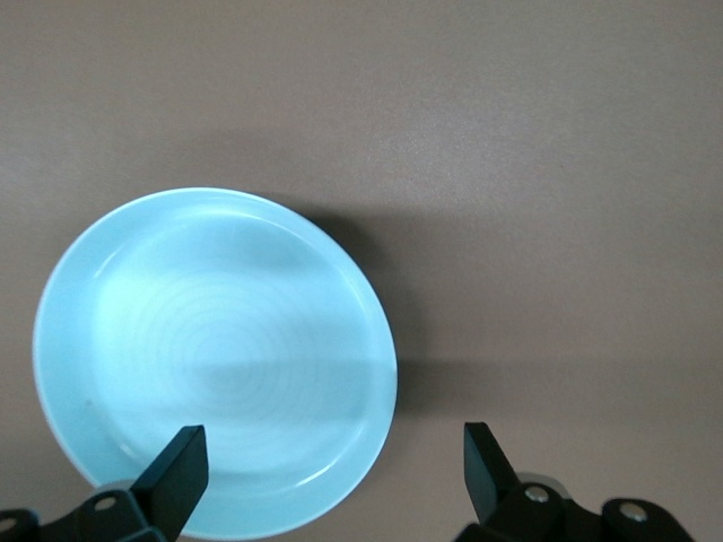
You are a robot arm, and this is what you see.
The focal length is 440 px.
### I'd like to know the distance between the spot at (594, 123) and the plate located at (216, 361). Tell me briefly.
Looks like 23.0 cm.

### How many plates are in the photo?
There is one plate.

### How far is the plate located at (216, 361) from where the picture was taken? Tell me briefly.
24.0 cm from the camera.

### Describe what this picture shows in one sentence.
A round, light blue plate sits on a plain greyish-brown surface, with the two black fingers of a gripper reaching in from the bottom edge.

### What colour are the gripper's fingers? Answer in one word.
Black

